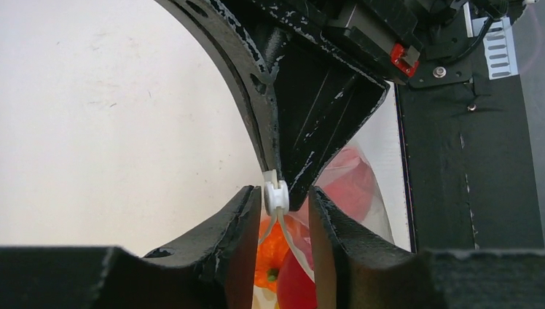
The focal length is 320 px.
With the white zipper slider at column 275, row 195 set to zero depth, the black strip at column 469, row 159 sits at 20.4 cm.
With pixel column 200, row 16 set to zero depth, pixel column 455, row 170 sits at 26.0 cm.
With pixel column 291, row 47 set to zero depth, pixel column 159, row 148 sits at 36.0 cm.
With pixel column 492, row 102 set to zero depth, pixel column 130, row 25 sits at 15.6 cm.
Relative to the camera, pixel column 368, row 251 sits at a depth of 7.4 cm.
The distance of the black strip at column 469, row 159 from the white zipper slider at column 275, row 195 is about 30.6 cm.
